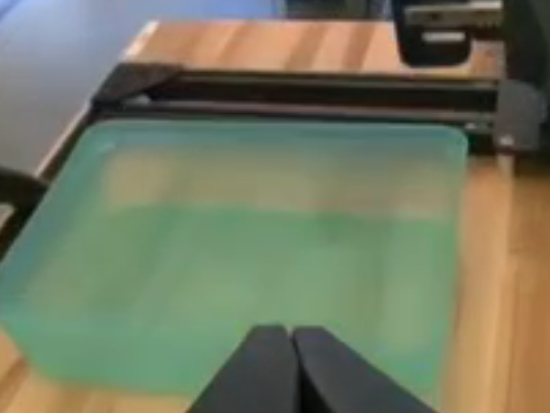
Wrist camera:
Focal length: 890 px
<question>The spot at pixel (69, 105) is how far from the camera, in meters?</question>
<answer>2.406 meters</answer>
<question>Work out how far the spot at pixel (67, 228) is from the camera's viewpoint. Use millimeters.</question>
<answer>565 millimeters</answer>
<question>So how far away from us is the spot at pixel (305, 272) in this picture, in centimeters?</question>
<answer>56.6 centimeters</answer>
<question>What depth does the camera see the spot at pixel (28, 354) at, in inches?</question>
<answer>19.7 inches</answer>
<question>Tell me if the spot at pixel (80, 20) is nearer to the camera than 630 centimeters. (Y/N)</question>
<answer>Y</answer>
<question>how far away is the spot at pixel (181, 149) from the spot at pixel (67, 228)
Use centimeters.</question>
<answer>11.3 centimeters</answer>
